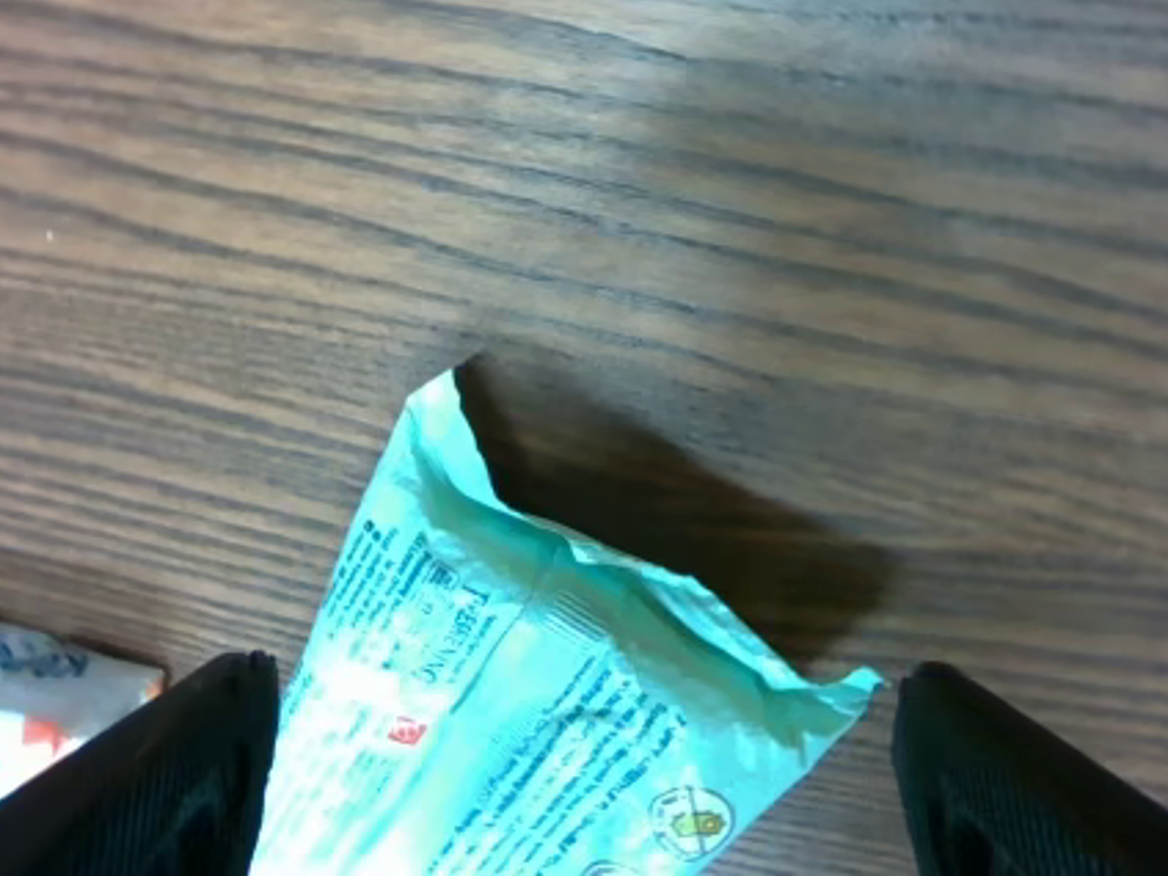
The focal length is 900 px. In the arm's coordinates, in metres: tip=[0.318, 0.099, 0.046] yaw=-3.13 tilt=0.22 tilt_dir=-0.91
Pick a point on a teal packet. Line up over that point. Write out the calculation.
Teal packet: pixel (552, 723)
Going straight down, the gripper lands at: (625, 550)
Gap right in the image ≈ -0.009 m
Gap up in the image ≈ -0.024 m
Image right, in the arm's axes = (cos(yaw), sin(yaw)) = (cos(-3.13), sin(-3.13)) = (-1.000, -0.012)
Image up, in the arm's axes = (-sin(yaw), cos(yaw)) = (0.012, -1.000)
Move = gap right × image right + gap up × image up = -0.009 × (-1.000, -0.012) + (-0.024) × (0.012, -1.000) = (0.009, 0.024) m
New position = tip + move = (0.318, 0.099) + (0.009, 0.024) = (0.327, 0.123) m
Distance to move = √(0.009² + 0.024²) = 0.026 m
Already lined up (within 0.02 m)? 0.026 ≥ 0.02, so no
